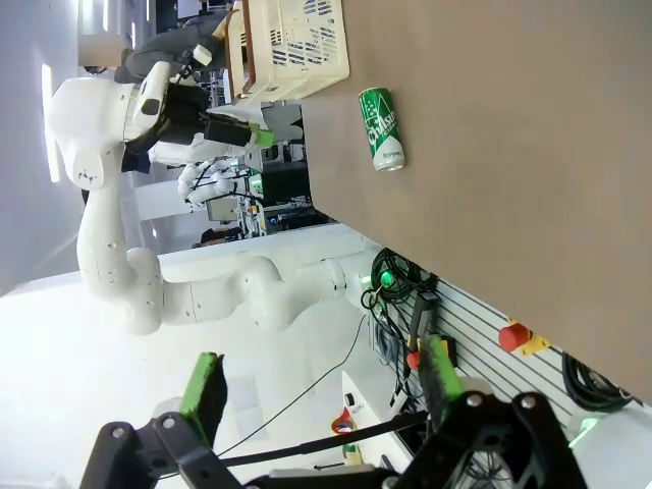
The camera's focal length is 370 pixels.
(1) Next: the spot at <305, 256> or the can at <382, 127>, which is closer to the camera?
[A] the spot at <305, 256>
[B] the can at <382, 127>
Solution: B
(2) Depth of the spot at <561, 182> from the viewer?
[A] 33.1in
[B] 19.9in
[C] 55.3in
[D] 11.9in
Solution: D
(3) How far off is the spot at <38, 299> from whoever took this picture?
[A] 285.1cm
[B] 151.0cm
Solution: B
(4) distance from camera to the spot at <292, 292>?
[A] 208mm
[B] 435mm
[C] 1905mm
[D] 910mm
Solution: D
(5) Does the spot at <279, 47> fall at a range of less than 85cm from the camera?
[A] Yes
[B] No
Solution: A
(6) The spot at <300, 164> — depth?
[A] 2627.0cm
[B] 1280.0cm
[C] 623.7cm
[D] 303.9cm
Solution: D
